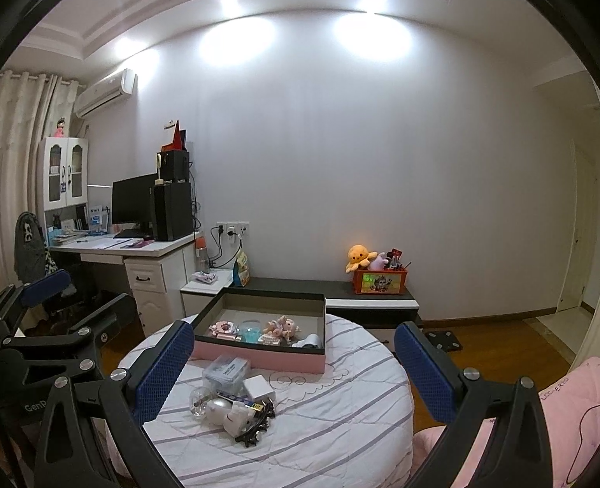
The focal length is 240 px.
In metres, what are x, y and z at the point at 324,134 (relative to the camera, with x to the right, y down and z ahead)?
(0.162, -0.713, 1.448)

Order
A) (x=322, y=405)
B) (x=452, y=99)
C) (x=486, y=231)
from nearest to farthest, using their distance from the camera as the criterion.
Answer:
(x=322, y=405) → (x=452, y=99) → (x=486, y=231)

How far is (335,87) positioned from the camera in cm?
137.2

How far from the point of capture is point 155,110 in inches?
58.47

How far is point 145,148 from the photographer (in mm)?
1555

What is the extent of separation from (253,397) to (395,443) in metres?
0.227

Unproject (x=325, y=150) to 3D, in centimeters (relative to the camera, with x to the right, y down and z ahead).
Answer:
(17.0, -60.7, 146.8)

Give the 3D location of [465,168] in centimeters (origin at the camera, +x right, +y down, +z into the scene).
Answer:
(121.3, -56.3, 139.0)

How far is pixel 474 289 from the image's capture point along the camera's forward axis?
1560 mm

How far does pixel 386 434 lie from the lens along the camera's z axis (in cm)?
24.6

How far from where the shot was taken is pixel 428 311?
64.40 inches

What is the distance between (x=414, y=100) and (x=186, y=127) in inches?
65.79

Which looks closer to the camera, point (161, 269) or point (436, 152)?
point (161, 269)

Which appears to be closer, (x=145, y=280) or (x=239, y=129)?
(x=145, y=280)

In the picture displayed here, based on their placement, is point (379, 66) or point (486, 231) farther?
point (486, 231)

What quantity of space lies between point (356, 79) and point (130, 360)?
6.074 ft

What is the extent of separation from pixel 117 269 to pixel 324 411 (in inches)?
93.73

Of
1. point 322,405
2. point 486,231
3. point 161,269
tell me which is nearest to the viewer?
point 322,405

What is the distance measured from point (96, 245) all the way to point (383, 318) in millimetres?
1996

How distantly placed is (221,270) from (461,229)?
1.781 metres

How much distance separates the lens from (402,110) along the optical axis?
1362 millimetres

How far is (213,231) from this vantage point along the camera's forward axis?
64.17 inches

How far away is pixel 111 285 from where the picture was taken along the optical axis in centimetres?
189.6
